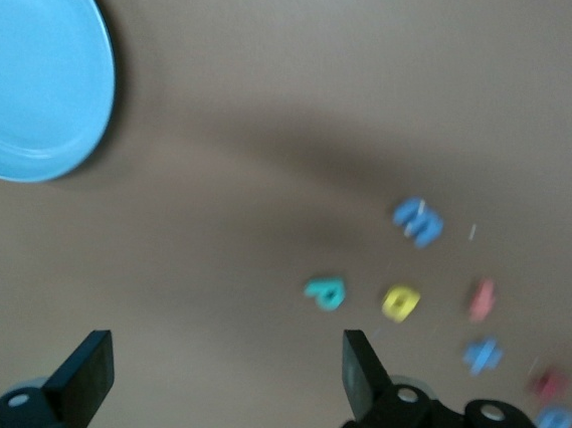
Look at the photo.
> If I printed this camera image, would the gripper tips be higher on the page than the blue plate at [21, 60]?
no
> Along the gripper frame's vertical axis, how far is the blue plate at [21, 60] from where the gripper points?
0.156m up
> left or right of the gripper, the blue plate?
left
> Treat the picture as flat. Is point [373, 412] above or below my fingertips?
below
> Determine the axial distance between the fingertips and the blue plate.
around 0.170m
